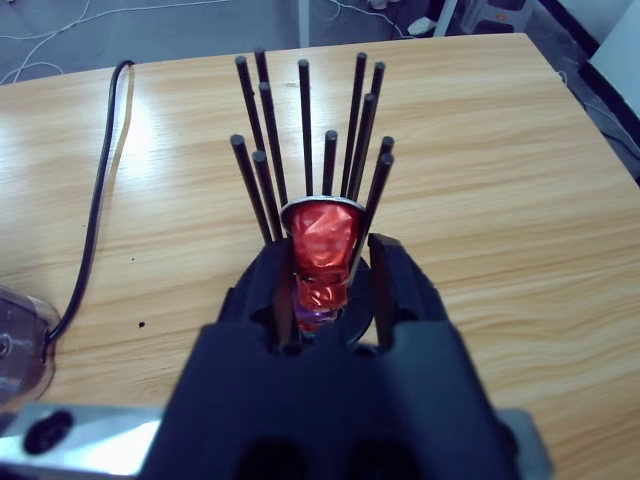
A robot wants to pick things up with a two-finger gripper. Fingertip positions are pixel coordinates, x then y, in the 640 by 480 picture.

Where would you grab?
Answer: [[327, 117], [394, 128]]

